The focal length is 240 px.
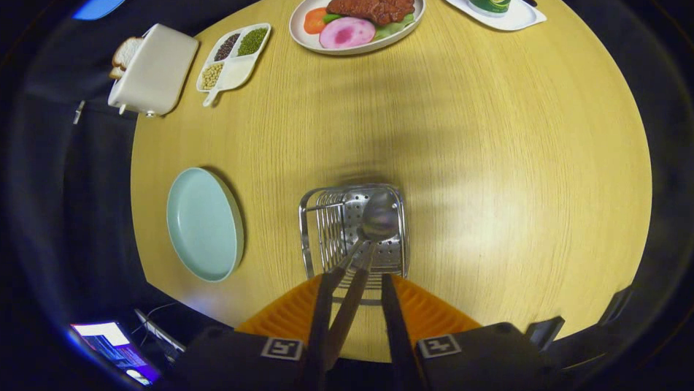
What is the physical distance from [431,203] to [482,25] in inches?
11.76

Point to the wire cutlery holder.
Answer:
[353,229]

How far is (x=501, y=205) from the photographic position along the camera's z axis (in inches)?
8.31

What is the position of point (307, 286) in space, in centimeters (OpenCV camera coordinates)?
(-2.2, 5.9, 12.4)

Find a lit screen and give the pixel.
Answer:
(114, 345)

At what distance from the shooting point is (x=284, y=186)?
298 mm

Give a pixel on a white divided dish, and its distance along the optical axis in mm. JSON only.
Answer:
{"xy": [234, 63], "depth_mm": 323}

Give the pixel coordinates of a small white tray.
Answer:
(519, 17)

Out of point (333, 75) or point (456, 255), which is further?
point (333, 75)

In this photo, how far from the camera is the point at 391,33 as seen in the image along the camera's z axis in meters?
0.233

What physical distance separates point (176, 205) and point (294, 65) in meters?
0.343

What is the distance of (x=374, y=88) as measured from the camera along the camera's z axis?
0.260 m

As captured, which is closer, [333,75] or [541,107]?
[541,107]

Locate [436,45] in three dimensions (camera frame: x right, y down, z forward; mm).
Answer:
(113, -219, 232)

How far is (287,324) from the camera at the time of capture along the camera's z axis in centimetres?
8.6

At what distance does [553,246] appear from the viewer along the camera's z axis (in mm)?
186

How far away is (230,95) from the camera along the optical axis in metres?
0.342

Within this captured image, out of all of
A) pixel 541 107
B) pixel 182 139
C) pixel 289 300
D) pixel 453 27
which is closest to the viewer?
pixel 289 300

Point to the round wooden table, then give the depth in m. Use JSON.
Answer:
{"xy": [468, 132], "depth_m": 0.224}

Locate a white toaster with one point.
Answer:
[153,69]

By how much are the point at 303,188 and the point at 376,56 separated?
8.59 inches

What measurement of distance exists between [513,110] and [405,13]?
0.651 feet

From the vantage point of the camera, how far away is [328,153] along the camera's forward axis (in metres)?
0.278
